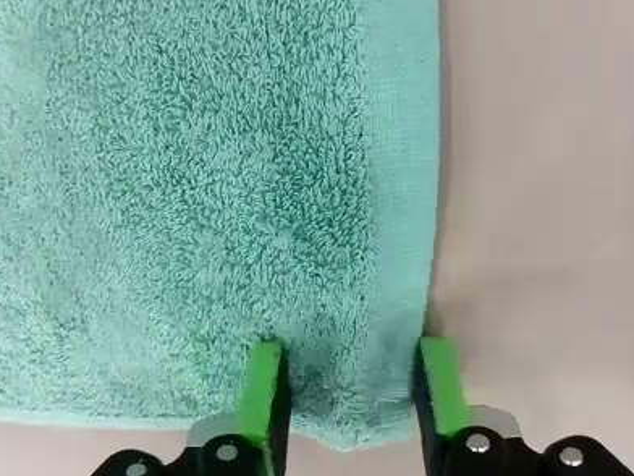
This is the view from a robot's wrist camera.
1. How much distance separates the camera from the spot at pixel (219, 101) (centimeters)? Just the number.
12.9
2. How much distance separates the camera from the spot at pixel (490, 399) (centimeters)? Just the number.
15.9
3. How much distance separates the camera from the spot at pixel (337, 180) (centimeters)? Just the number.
13.5
